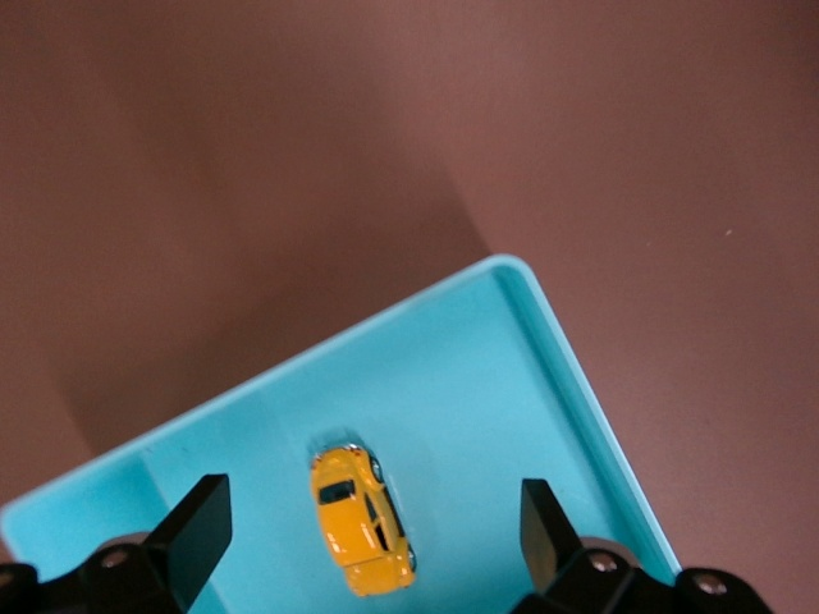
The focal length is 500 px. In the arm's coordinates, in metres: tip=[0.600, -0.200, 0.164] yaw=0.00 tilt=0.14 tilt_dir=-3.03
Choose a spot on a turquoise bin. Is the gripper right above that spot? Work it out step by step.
Turquoise bin: pixel (462, 384)
Where the gripper would land: (429, 365)
Gap right in the picture ≈ 0.022 m
Gap up in the picture ≈ -0.012 m
Picture right, in the arm's axes = (cos(yaw), sin(yaw)) = (cos(0.00), sin(0.00)) = (1.000, 0.000)
Picture up, in the arm's axes = (-sin(yaw), cos(yaw)) = (0.000, 1.000)
Move = gap right × picture right + gap up × picture up = 0.022 × (1.000, 0.000) + (-0.012) × (0.000, 1.000) = (0.022, -0.012) m
New position = tip + move = (0.600, -0.200) + (0.022, -0.012) = (0.622, -0.212) m
Distance to move = √(0.022² + (-0.012)²) = 0.025 m
Lined up (within 0.02 m)? 0.025 ≥ 0.02, so no
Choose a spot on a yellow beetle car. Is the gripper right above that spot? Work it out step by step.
Yellow beetle car: pixel (362, 530)
Where the gripper would land: (429, 365)
Gap right in the picture ≈ -0.038 m
Gap up in the picture ≈ -0.096 m
Picture right, in the arm's axes = (cos(yaw), sin(yaw)) = (cos(0.00), sin(0.00)) = (1.000, 0.000)
Picture up, in the arm's axes = (-sin(yaw), cos(yaw)) = (0.000, 1.000)
Move = gap right × picture right + gap up × picture up = -0.038 × (1.000, 0.000) + (-0.096) × (0.000, 1.000) = (-0.038, -0.096) m
New position = tip + move = (0.600, -0.200) + (-0.038, -0.096) = (0.562, -0.296) m
Distance to move = √((-0.038)² + (-0.096)²) = 0.103 m
Lined up (within 0.02 m)? 0.103 ≥ 0.02, so no
